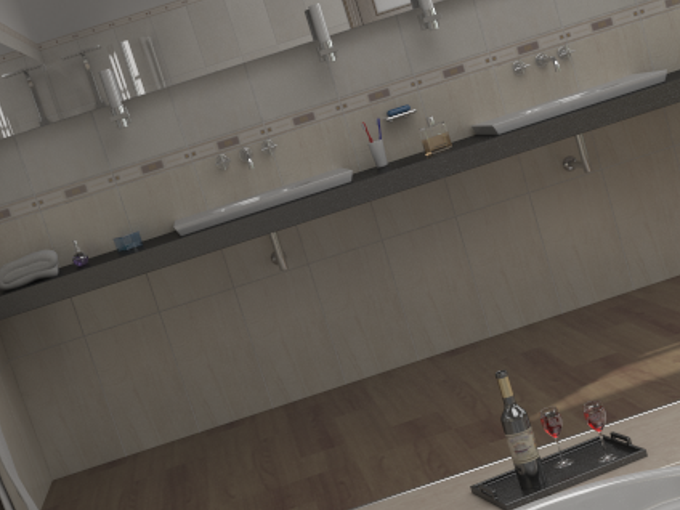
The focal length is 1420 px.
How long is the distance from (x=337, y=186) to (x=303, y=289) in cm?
61

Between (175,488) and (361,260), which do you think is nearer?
(175,488)

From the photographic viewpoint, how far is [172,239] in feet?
16.5

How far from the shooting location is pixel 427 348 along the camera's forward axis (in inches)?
221

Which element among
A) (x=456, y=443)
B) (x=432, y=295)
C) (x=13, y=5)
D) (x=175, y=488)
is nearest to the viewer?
(x=456, y=443)

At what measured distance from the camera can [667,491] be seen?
11.0 feet

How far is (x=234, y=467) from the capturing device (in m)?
4.81

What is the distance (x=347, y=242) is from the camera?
5.55 metres

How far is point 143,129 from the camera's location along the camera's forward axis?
17.8 feet

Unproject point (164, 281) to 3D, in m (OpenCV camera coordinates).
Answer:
(-0.68, 0.10, 5.49)

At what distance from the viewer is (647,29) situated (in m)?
5.61

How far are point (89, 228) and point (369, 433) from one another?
4.81 ft

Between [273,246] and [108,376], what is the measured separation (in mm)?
855

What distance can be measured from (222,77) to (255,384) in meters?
1.19

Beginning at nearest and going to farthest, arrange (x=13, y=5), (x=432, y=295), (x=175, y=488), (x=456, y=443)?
(x=456, y=443) → (x=175, y=488) → (x=13, y=5) → (x=432, y=295)

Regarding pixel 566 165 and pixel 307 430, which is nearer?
pixel 307 430

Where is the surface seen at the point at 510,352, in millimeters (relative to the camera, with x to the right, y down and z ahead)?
(634, 361, 5266)

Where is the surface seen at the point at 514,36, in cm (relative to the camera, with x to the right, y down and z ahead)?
(67, -84, 555)

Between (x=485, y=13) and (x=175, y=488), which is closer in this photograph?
(x=175, y=488)

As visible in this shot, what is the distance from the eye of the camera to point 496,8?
554 cm

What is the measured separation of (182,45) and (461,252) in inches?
52.4

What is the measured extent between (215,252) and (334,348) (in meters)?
0.60

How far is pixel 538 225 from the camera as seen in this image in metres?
5.63
